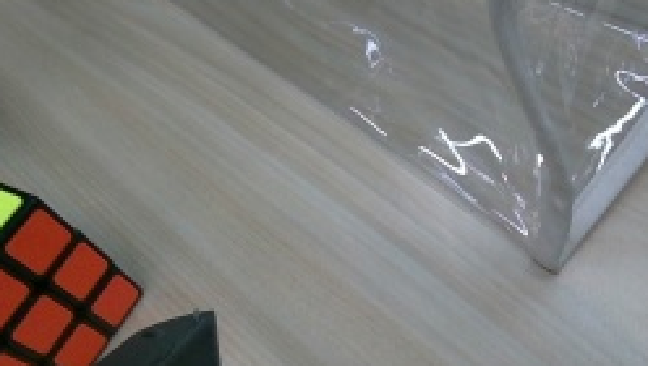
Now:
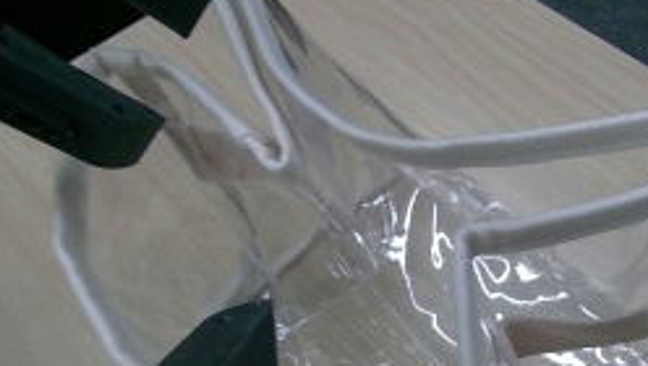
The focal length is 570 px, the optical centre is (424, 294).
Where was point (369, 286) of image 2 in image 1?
out of view
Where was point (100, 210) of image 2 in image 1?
out of view
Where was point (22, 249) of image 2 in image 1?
out of view
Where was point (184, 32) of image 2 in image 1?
out of view
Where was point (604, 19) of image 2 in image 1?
out of view
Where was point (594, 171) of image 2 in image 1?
out of view
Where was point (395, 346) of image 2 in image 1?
out of view
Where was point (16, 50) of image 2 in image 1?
moved
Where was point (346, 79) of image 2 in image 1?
out of view
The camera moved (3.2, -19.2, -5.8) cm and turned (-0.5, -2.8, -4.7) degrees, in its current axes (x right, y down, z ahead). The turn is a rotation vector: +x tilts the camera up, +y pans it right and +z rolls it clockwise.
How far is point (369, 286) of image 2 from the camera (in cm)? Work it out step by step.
In image 1: out of view, so can't triangulate
Depth ≈ 34.4 cm
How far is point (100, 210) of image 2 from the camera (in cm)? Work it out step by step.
In image 1: out of view, so can't triangulate
Depth ≈ 38.8 cm
